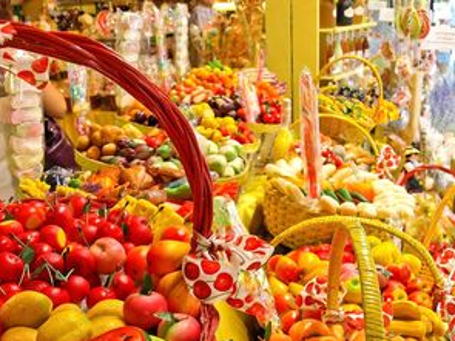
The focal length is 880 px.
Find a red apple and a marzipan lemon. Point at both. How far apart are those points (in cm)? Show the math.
Red apple: pixel (144, 309), depth: about 69.1 cm
Marzipan lemon: pixel (62, 335), depth: about 64.2 cm
Difference across the image: about 5.5 cm
Depth difference = 69.1 - 64.2 = 4.9 cm
Distance = sqrt(difference across the image^2 + depth difference^2) = sqrt(5.5^2 + 4.9^2) = 7.4 cm
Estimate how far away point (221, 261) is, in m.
0.715
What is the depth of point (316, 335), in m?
0.789
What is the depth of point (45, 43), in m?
0.658
